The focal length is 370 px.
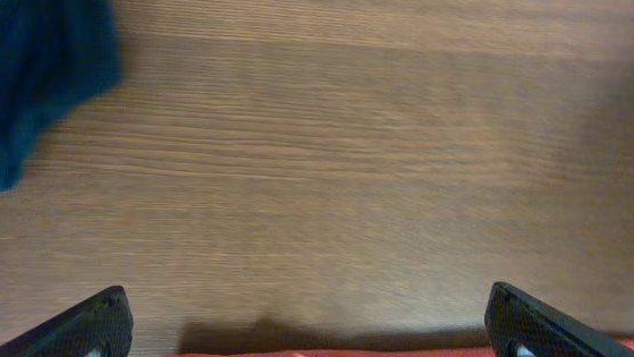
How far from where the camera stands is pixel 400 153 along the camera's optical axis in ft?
0.906

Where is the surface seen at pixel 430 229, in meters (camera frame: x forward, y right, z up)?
(0.270, 0.082, -0.037)

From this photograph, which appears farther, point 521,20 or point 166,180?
point 521,20

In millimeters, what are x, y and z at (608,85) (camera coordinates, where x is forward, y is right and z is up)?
(304, 241, 77)

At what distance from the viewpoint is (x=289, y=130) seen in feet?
0.887

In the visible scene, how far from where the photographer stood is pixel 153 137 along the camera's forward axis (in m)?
0.259

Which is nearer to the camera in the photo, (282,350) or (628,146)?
(282,350)

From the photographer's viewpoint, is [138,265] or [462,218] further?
[462,218]

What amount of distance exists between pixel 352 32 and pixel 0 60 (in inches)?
9.35

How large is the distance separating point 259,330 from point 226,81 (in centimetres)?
17.8

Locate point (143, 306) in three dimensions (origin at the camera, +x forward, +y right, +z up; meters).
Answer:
(0.241, -0.115, -0.085)

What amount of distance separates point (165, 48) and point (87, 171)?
0.105 meters

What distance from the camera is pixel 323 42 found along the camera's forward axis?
11.19 inches

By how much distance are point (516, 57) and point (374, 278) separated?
0.697 feet

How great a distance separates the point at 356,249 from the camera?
0.262 meters

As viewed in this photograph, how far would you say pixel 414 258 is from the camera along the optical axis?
0.869 feet

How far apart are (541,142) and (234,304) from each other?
262 mm

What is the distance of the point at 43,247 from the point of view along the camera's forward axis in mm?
240

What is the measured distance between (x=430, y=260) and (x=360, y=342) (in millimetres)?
76

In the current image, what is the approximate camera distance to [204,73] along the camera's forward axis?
0.271m

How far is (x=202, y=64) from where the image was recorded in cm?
27.2
